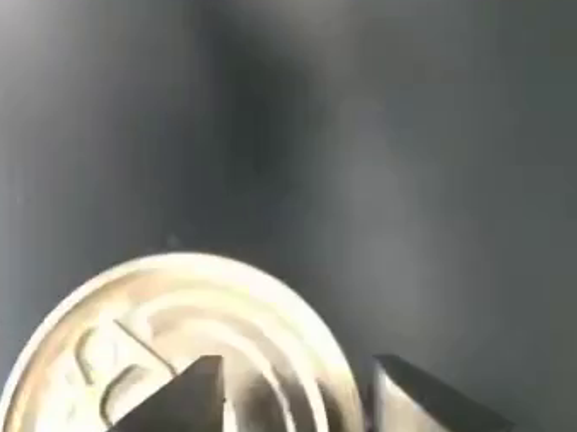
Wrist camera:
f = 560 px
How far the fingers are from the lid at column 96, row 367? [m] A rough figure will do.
My estimate: 0.05 meters.
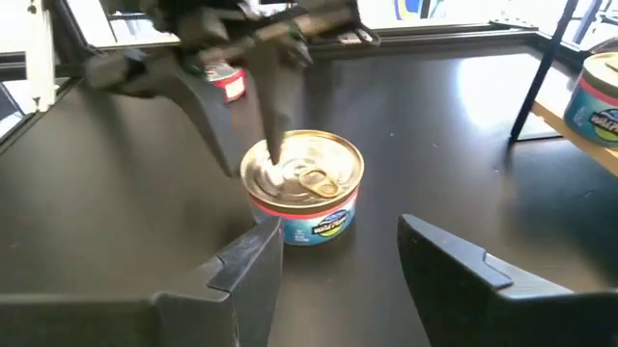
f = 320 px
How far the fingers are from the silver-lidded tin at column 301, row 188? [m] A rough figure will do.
My estimate: 0.09 meters.
